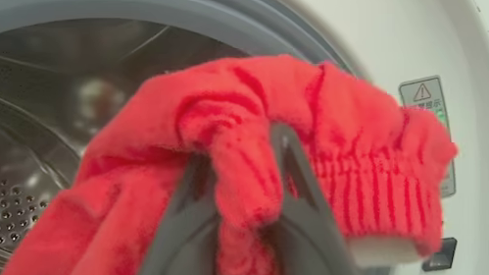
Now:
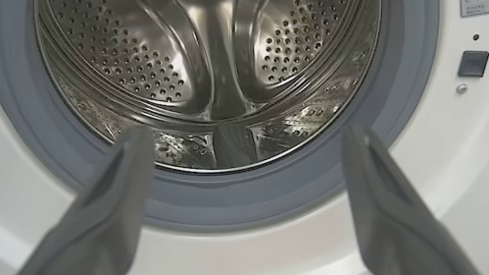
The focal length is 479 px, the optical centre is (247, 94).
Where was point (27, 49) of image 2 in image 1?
out of view
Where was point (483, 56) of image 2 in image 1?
[450, 244]
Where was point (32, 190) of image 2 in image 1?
out of view
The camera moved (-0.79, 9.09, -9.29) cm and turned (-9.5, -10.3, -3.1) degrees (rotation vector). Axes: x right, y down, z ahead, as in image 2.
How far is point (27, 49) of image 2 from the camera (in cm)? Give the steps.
Same point in image 1: out of view, so can't triangulate
Depth ≈ 36.7 cm
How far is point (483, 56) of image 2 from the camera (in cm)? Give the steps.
Same point in image 1: (450, 244)
Lens distortion: small
Without the rotation = (450, 244) rotated by (9.5, 10.3, 3.1) degrees = (543, 184)
Disparity in y = 184 - 56 = 128 px
Pixels from centre = 184 - 94 = 90 px
Depth = (focal length * move down - pixels from centre * move ahead) / disparity = (479 * 9.09 - 90 * (-9.29)) / 128 = (4354.11 - (-836.1)) / 128 = 5190.21 / 128 = 40.5 cm
